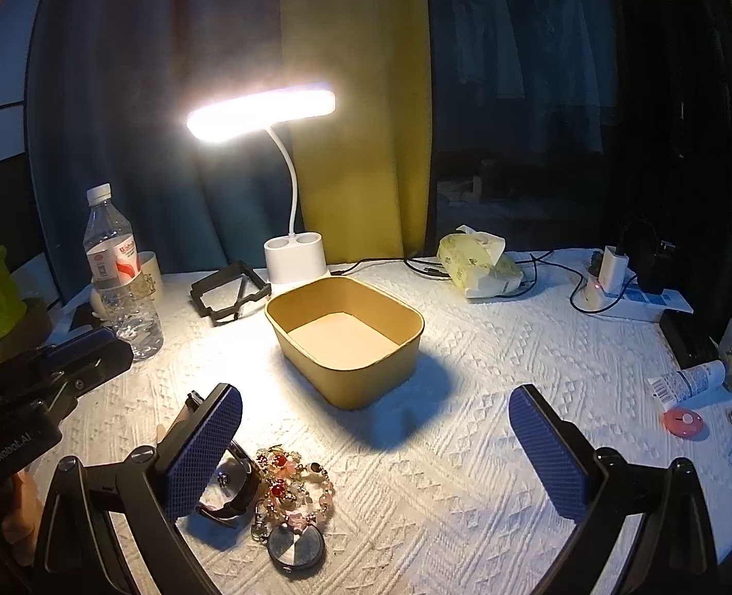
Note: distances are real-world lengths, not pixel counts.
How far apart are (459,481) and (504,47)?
25.58 inches

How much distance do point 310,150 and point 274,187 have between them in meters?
0.094

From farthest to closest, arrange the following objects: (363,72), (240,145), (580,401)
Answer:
(240,145)
(363,72)
(580,401)

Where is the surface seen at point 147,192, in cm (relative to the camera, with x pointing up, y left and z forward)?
(19.9, 42.1, 47.6)

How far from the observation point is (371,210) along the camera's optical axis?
1.651 ft

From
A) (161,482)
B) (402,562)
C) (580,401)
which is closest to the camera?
(161,482)

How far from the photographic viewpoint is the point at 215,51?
34.9 centimetres

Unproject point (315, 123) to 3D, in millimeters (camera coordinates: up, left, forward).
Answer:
(264, 79, 427)

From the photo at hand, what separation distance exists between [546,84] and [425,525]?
0.691m

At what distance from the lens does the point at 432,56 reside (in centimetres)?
34.8

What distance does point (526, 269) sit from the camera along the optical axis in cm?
48.9

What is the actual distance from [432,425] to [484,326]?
16.3 cm

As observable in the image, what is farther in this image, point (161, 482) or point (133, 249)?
point (133, 249)

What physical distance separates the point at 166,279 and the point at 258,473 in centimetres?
50.5

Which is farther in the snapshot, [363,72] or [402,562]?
[363,72]

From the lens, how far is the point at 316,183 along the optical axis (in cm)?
48.6

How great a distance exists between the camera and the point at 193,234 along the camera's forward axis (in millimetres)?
524

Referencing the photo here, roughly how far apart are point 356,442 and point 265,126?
1.091ft

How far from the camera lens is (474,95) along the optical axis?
17.32 inches

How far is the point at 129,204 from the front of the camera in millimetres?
481

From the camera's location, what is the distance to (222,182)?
480 millimetres

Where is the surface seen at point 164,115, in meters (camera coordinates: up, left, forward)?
(0.312, 0.350, 0.395)

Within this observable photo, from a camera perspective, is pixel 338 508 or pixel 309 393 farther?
pixel 309 393
